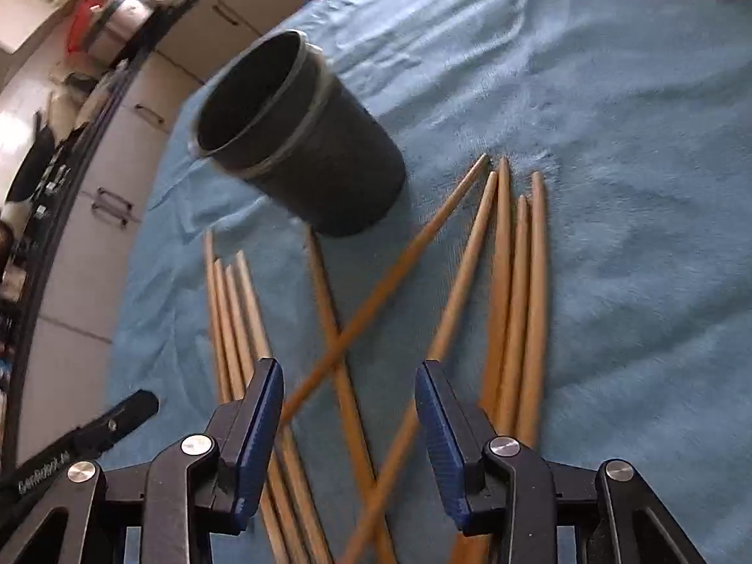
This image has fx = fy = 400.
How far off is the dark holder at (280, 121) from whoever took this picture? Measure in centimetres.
15.7 cm
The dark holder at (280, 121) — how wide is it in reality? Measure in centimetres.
6.5 cm
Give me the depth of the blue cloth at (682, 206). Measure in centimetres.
12.2 cm
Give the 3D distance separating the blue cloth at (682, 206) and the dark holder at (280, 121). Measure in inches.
7.0 in
